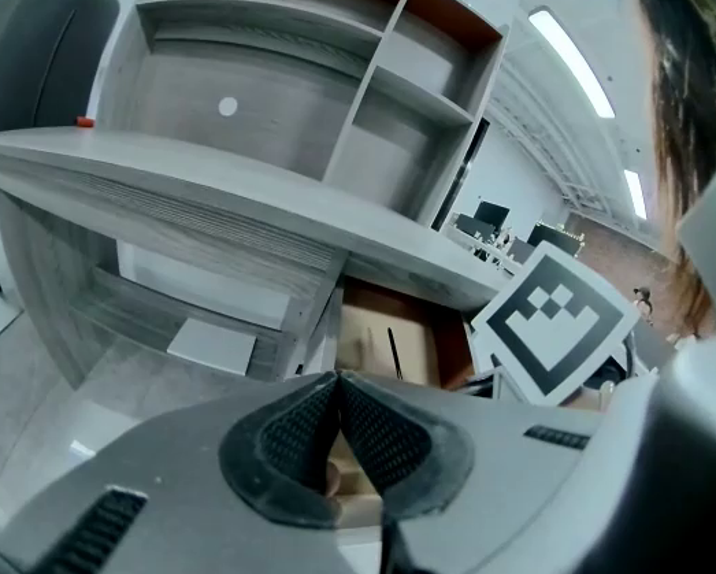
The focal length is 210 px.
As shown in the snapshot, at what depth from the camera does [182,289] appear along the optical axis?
17.25 inches

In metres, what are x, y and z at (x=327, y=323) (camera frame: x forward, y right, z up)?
(0.178, -0.026, -0.033)

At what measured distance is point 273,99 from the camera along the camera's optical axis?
1.174 ft

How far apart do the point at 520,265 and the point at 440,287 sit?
2462 millimetres

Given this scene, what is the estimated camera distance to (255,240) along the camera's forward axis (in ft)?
0.494

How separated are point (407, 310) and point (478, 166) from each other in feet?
12.252

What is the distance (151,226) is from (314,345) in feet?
0.622

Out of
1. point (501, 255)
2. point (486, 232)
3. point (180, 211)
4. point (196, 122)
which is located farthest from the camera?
point (486, 232)

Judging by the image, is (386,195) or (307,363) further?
(386,195)

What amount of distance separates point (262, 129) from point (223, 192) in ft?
1.557

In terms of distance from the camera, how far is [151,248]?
0.443 feet

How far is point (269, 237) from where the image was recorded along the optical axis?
0.152 m

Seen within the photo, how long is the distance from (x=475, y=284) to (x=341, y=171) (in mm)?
456

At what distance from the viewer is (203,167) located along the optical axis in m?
0.129

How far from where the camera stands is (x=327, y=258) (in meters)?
0.172

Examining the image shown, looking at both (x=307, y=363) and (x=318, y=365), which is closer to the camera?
(x=318, y=365)

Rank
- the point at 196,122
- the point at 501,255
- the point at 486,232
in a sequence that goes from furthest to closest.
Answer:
the point at 486,232 → the point at 501,255 → the point at 196,122

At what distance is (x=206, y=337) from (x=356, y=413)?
1.695 ft

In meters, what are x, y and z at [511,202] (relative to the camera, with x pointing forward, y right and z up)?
(3.232, 2.872, 1.496)

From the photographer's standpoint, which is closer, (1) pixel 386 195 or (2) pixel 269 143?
(2) pixel 269 143

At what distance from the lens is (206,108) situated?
325 millimetres

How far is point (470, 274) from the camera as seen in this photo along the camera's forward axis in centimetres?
17.0

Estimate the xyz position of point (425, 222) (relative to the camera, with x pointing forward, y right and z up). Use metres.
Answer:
(0.481, 0.165, 0.154)
